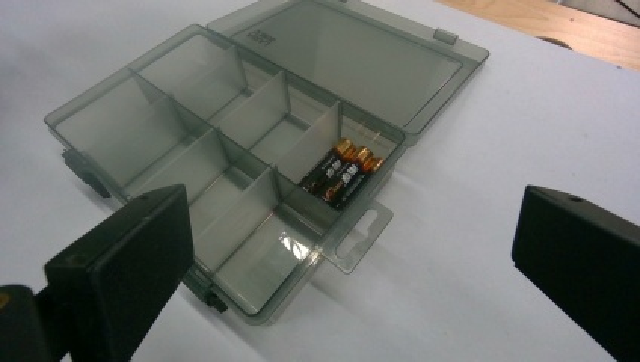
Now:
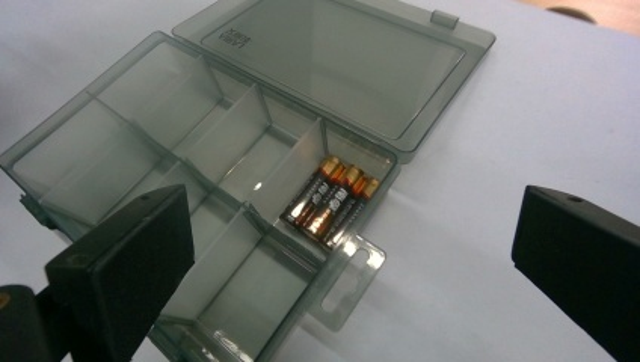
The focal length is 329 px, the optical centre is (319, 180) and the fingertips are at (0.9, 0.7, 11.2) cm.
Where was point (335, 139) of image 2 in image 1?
[349, 124]
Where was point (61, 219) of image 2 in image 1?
[98, 175]
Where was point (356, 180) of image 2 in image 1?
[366, 160]
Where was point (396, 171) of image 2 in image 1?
[401, 150]
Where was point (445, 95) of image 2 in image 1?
[443, 96]
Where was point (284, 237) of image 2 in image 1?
[299, 204]
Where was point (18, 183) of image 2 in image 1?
[60, 140]
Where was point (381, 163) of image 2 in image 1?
[387, 147]
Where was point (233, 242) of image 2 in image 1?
[252, 205]
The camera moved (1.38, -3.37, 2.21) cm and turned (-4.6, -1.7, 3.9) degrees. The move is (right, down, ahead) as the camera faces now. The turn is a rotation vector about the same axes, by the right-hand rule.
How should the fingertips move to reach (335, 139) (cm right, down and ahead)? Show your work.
In image 1: (349, 124)
Lens distortion: small
Corrected for the turn = (349, 124) rotated by (4.6, 1.7, -3.9) degrees = (355, 94)
Disparity in y = 94 - 139 = -45 px
Pixels from centre = 94 - 180 = -86 px
Depth = (focal length × move down - pixels from centre × move ahead) / disparity = (329 × (-3.37) - (-86) × 2.21) / (-45) = (-1108.73 - (-190.06)) / (-45) = -918.67 / (-45) = 20.4 cm
Right of the camera = (x - centre x) × depth / focal length = (335 - 319) × 20.4 / 329 = 1.0 cm
Down from the camera = (y - centre y) × depth / focal length = (139 - 180) × 20.4 / 329 = -2.5 cm
From the fingertips = (right, down, depth) - fingertips = (1.0, -2.5, 20.4) - (0.9, 0.7, 11.2) = (0.1, -3.2, 9.2) cm
If I closed now, would that point be between the fingertips? no
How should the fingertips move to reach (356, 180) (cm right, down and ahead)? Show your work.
In image 1: (366, 160)
Lens distortion: small
Corrected for the turn = (366, 160) rotated by (4.6, 1.7, -3.9) degrees = (374, 130)
Disparity in y = 130 - 180 = -50 px
Pixels from centre = 130 - 180 = -50 px
Depth = (focal length × move down - pixels from centre × move ahead) / disparity = (329 × (-3.37) - (-50) × 2.21) / (-50) = (-1108.73 - (-110.5)) / (-50) = -998.23 / (-50) = 20.0 cm
Right of the camera = (x - centre x) × depth / focal length = (356 - 319) × 20.0 / 329 = 2.2 cm
Down from the camera = (y - centre y) × depth / focal length = (180 - 180) × 20.0 / 329 = 0.0 cm
From the fingertips = (right, down, depth) - fingertips = (2.2, 0.0, 20.0) - (0.9, 0.7, 11.2) = (1.3, -0.7, 8.8) cm
If I closed now, would that point be between the fingertips? no
